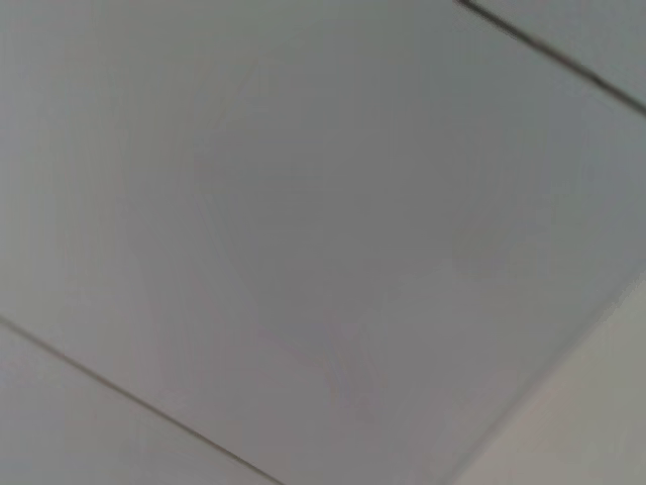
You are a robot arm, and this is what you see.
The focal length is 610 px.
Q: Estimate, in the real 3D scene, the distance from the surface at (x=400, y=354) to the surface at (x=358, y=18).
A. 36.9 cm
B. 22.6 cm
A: B
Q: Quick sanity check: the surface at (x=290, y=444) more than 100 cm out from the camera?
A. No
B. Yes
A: A
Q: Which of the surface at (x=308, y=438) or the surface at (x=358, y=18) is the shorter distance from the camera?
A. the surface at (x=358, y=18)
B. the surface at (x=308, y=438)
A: A
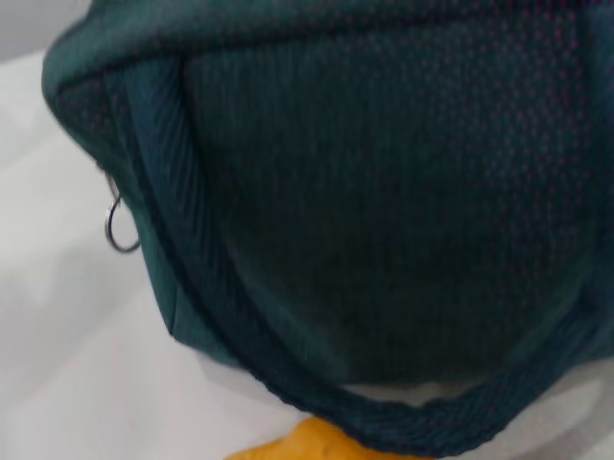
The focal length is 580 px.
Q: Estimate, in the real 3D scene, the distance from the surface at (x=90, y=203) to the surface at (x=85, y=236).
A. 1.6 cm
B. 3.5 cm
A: B
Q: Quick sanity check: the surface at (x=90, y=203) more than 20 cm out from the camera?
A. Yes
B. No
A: A
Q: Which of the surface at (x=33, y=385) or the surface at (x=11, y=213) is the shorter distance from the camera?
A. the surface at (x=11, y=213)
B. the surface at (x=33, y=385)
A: B
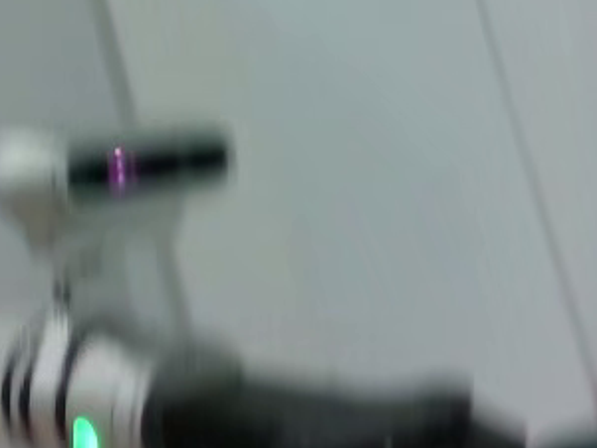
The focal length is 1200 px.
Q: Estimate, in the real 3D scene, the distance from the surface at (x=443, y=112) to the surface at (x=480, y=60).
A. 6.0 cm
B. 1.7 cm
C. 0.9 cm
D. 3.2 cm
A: A
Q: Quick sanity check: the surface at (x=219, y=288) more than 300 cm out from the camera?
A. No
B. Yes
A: A
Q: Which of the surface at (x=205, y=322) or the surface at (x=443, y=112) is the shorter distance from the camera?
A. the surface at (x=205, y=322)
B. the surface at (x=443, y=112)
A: B
